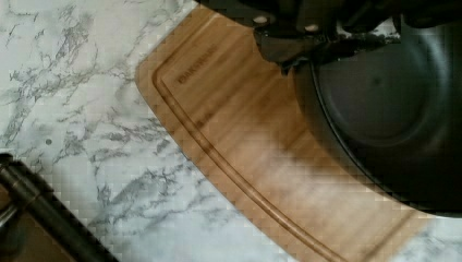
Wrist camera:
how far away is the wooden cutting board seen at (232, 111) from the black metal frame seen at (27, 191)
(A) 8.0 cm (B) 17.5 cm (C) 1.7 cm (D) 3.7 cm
B
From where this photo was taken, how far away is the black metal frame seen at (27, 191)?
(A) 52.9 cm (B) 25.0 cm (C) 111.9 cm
B
